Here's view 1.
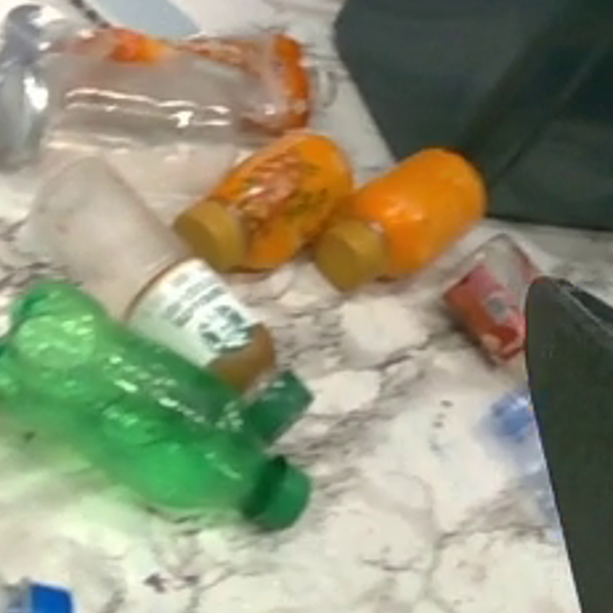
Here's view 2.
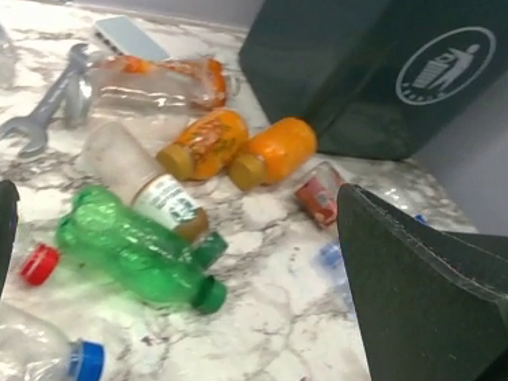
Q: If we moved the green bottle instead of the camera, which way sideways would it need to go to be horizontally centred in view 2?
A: Right
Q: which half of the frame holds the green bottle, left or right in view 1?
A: Left
